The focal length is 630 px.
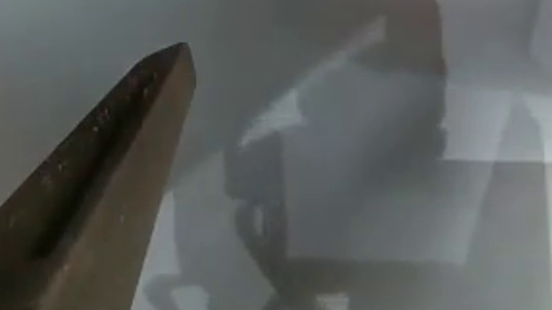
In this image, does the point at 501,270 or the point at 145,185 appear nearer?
the point at 145,185

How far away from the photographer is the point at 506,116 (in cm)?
18.7

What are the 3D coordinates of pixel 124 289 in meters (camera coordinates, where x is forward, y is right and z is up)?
(0.101, -0.022, -0.020)

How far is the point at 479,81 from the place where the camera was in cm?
19.2

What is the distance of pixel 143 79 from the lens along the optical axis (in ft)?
0.380

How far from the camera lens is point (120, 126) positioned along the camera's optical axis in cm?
10.7

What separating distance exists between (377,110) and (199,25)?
0.070 metres

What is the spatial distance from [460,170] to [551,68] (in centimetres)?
4.3

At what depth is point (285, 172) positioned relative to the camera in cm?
20.5

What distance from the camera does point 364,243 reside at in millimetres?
194

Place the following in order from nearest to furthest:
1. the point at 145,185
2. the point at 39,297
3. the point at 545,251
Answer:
the point at 39,297
the point at 145,185
the point at 545,251

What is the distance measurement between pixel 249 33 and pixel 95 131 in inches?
4.79

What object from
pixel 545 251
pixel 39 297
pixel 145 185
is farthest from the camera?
pixel 545 251

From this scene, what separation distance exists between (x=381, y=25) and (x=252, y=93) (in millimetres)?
48

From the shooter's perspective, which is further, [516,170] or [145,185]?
[516,170]

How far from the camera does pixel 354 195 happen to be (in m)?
0.198

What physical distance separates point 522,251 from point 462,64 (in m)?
0.061

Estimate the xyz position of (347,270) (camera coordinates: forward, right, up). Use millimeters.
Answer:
(194, 22, -35)

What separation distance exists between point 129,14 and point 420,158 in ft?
0.379

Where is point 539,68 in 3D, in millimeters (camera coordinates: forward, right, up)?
(187, 83, 27)

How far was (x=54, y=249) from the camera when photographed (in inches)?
3.38

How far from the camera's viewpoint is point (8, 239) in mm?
87
